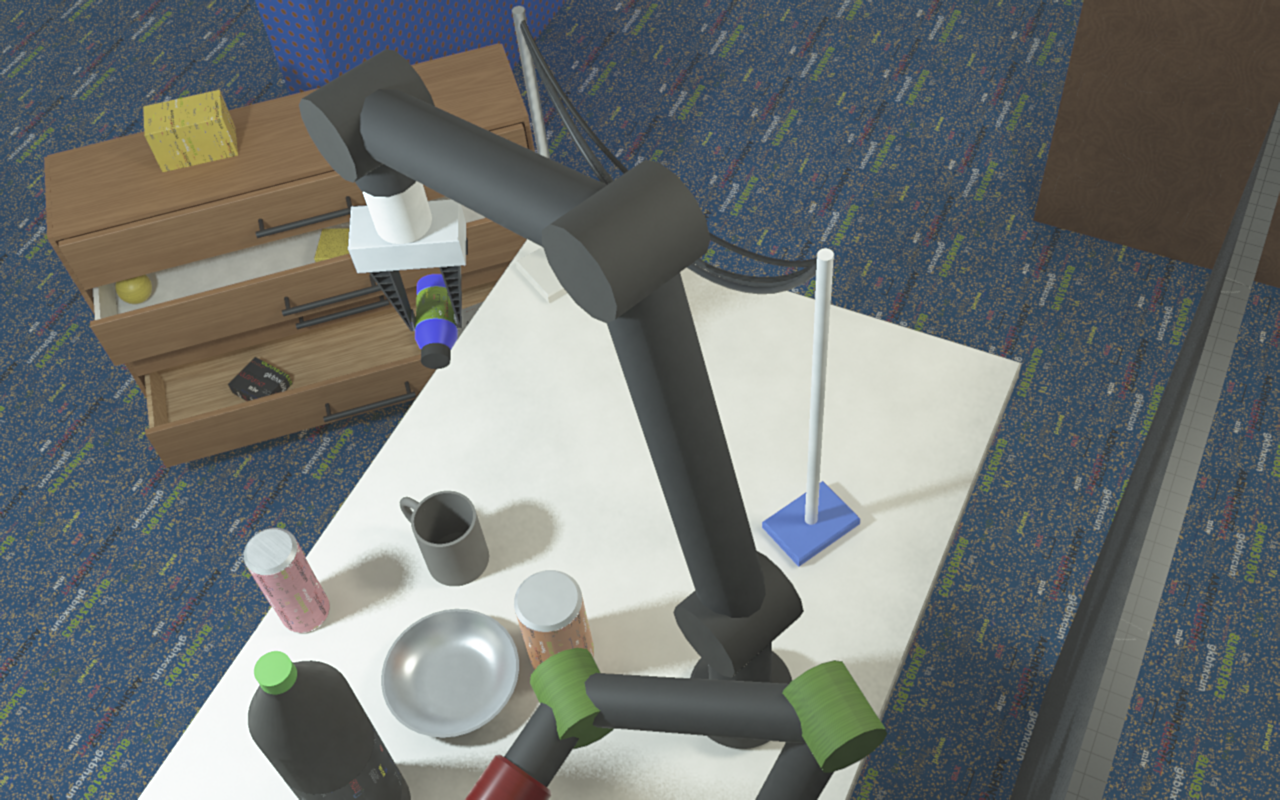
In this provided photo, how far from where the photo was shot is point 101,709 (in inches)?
87.06

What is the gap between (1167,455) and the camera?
1007 millimetres

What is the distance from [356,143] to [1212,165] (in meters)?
1.815

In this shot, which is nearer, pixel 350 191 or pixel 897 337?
pixel 897 337

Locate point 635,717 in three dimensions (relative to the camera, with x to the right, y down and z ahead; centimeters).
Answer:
(-0.4, 24.7, 105.7)

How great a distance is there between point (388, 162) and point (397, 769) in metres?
0.571

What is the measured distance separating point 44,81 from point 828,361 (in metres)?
2.366

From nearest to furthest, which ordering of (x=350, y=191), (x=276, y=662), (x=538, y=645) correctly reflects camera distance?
(x=276, y=662) → (x=538, y=645) → (x=350, y=191)

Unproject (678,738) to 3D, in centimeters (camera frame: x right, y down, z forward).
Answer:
(3.8, 33.2, 133.1)

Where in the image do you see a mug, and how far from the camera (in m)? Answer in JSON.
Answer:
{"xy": [444, 527], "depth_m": 1.470}

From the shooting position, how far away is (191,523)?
7.916ft

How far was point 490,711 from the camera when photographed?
4.414 ft

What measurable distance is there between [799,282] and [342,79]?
0.416 m

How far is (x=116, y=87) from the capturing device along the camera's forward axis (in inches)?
123.71

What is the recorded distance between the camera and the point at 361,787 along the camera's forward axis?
1.186 metres

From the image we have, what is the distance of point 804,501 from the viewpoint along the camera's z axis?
1.462 metres

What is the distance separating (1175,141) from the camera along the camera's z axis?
2.394m
